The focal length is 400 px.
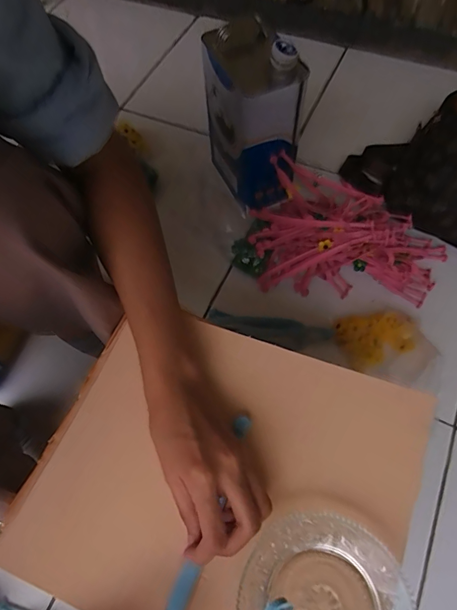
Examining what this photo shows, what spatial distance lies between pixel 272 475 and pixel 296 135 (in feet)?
1.648

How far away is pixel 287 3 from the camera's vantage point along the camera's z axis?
2.939ft

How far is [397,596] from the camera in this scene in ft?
0.880

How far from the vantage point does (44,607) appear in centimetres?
48.0

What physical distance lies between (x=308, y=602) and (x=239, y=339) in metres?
0.203

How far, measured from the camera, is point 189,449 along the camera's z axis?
10.90 inches

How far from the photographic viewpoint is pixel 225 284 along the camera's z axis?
683 mm

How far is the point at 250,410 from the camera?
0.339 metres

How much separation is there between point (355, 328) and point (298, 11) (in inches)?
29.30

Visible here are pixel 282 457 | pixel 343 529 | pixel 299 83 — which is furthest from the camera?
pixel 299 83

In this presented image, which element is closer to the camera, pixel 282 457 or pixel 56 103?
pixel 56 103

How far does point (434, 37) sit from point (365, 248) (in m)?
0.567

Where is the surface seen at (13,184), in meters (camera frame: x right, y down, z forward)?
(-0.136, -0.077, 0.251)

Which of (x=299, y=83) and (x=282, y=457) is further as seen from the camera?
(x=299, y=83)

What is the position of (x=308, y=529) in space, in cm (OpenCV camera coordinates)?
(5.8, 16.3, 29.1)

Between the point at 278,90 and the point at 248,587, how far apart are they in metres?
0.546

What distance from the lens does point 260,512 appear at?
28.2 centimetres

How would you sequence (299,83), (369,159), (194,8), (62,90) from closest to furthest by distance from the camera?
1. (62,90)
2. (299,83)
3. (369,159)
4. (194,8)

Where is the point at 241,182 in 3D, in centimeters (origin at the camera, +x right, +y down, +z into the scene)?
(2.3, -21.4, 70.0)

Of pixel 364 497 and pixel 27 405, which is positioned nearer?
pixel 364 497

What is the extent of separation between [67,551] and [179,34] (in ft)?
3.755

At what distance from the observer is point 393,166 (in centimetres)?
74.0

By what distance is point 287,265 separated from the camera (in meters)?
0.659
